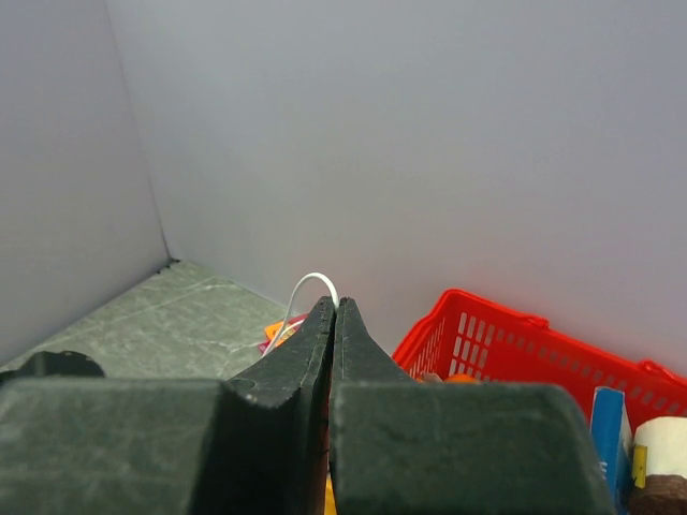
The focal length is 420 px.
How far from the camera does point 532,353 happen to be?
0.64 m

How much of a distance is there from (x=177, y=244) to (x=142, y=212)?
12.0cm

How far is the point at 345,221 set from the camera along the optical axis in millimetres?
743

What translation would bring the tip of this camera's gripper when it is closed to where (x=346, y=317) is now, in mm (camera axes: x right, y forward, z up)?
(4, -27, 1)

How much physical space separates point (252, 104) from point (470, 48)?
378mm

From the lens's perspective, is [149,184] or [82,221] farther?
[149,184]

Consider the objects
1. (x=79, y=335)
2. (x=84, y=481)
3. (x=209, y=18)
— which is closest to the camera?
(x=84, y=481)

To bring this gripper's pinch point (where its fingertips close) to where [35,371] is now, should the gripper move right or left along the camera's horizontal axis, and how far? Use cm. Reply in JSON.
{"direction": "left", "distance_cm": 29.1}

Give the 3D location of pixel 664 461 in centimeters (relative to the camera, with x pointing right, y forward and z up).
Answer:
(36.5, 48.7, -24.1)

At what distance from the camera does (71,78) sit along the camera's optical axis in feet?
2.48

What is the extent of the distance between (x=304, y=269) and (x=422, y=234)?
296 mm

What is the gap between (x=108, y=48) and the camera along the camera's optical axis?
792 mm

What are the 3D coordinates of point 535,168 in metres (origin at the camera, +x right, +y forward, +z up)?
(0.231, 0.529, 0.109)

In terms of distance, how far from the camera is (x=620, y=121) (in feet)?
1.50

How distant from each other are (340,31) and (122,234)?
27.03 inches

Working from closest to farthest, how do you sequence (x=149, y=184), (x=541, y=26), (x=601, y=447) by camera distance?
(x=541, y=26) → (x=601, y=447) → (x=149, y=184)

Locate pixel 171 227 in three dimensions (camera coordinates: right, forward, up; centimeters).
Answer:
(-44.6, 104.1, 6.8)

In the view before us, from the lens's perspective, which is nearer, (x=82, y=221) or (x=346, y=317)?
(x=346, y=317)

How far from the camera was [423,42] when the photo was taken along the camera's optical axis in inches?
20.61

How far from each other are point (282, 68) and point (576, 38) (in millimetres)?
407

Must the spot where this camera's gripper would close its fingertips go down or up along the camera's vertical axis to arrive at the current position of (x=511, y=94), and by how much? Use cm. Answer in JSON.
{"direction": "up", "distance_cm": 21.0}

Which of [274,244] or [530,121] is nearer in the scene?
[530,121]

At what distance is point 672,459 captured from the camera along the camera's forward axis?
48.5cm

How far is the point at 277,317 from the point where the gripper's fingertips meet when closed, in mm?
817

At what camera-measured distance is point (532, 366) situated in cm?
64.8

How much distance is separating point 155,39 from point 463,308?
0.71 meters

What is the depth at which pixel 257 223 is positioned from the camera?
0.87 m
